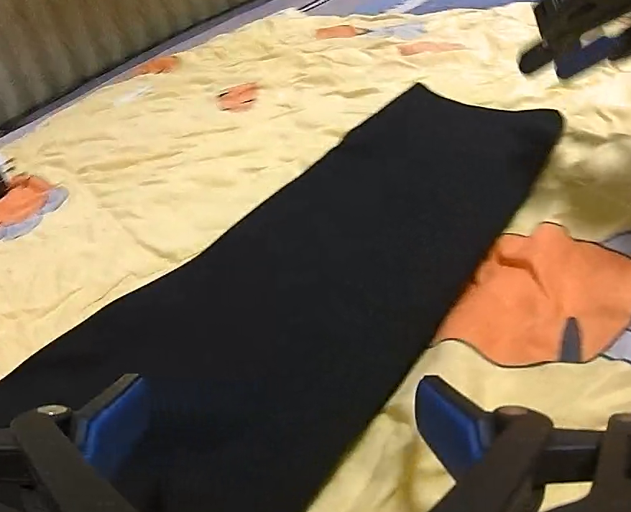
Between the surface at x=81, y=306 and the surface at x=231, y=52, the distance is 577 mm.
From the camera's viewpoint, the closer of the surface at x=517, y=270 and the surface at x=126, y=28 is the surface at x=517, y=270.
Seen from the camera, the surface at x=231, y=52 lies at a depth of 773 mm.
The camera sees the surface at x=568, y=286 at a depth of 218 mm.
